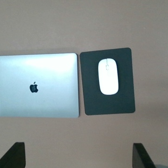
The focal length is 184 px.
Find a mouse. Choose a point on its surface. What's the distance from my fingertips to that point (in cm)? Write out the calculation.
Where the fingertips would meet: pixel (78, 152), depth ≈ 16.4 cm
Mouse: pixel (107, 76), depth ≈ 57.0 cm
Forward = object depth - fingertip depth = 57.0 - 16.4 = 40.6 cm
Right of the fingertips ≈ 6.5 cm
Down from the fingertips ≈ -8.3 cm
Total distance = √(forward² + right² + down²) = √(40.6² + 6.5² + (-8.3)²) = 41.9 cm
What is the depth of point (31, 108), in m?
0.62
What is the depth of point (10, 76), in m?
0.62
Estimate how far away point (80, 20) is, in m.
0.58
